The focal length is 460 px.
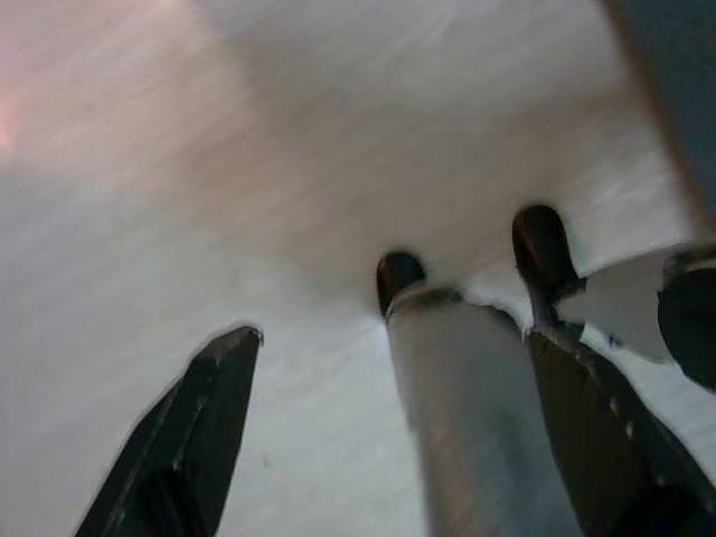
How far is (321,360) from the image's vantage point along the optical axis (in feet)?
1.93

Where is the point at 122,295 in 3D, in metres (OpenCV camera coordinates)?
(-0.306, 0.035, 0.578)

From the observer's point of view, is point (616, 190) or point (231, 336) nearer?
point (231, 336)

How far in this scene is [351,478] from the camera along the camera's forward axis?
1.992ft

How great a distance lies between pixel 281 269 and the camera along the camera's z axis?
1.882ft

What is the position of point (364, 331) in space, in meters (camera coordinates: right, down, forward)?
(0.003, 0.081, 0.581)

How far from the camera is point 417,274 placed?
22.07 inches

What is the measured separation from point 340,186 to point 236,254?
0.16 m

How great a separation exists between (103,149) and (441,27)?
443mm

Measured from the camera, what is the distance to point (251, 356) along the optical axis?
10.5 cm

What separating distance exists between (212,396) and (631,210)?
63.2 cm

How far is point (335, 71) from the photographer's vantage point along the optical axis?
551 mm

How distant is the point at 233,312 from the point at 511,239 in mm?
370

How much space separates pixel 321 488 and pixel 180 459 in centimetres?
60.7

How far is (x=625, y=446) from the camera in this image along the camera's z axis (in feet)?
0.23

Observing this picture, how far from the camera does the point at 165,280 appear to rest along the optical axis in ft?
1.88

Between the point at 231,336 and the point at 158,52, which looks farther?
the point at 158,52

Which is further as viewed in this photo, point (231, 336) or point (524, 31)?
point (524, 31)

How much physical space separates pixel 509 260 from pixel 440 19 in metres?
0.31

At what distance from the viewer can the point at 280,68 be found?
548 millimetres

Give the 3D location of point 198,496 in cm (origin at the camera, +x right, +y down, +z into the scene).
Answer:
(-2.5, 3.5, 7.0)
